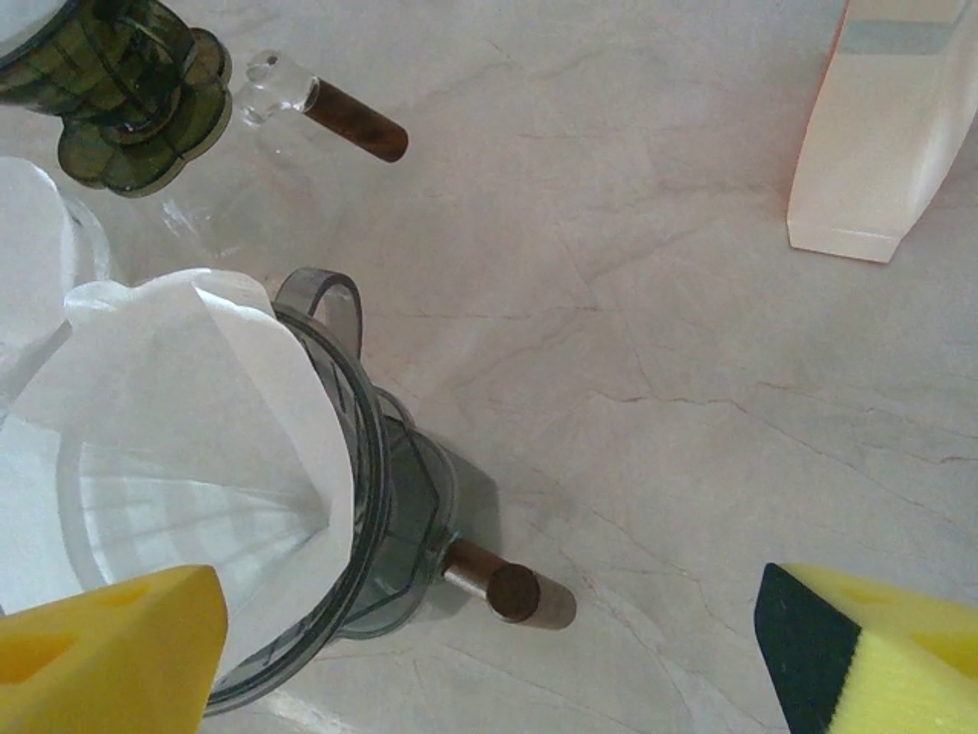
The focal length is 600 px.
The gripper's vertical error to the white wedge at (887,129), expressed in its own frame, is 5.2 cm up.
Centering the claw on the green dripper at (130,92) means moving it 14.9 cm left and 6.6 cm up.
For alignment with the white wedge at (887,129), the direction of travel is right.
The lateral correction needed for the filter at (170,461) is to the left.
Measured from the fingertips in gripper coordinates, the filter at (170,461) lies 9.6 cm left, 3.2 cm down and 8.1 cm forward.
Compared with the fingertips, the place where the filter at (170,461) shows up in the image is higher.
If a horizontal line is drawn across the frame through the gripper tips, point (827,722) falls below it.
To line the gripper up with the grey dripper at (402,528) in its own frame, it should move 3.0 cm left and 7.1 cm down.
